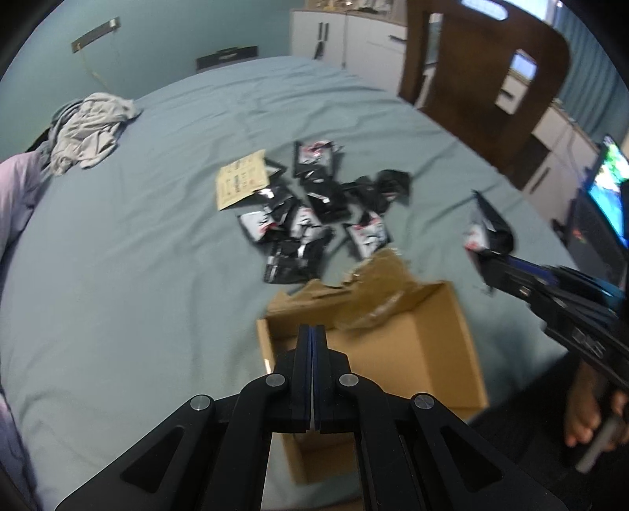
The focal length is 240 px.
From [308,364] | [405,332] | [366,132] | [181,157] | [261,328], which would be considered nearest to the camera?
[308,364]

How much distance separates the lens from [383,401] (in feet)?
0.21

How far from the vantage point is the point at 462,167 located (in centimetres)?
40.4

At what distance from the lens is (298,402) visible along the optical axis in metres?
0.07

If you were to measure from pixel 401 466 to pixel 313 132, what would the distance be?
1.552 feet

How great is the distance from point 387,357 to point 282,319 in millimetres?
130

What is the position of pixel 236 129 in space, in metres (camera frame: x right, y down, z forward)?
(-0.145, -0.267, 0.400)

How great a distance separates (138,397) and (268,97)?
2.066 ft

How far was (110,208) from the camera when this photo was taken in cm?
29.8

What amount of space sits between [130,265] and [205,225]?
11.9 centimetres

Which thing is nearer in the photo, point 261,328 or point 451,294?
point 261,328

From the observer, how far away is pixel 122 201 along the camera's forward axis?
1.005 ft

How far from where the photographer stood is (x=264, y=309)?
247 millimetres

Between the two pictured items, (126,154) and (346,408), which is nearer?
(346,408)

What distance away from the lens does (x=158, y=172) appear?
339 mm

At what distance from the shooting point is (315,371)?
86 mm

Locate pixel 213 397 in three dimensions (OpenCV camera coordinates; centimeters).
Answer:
(-9.7, 12.7, 20.1)

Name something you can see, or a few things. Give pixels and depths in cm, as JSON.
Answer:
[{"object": "bed", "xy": [138, 275], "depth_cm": 25.1}]
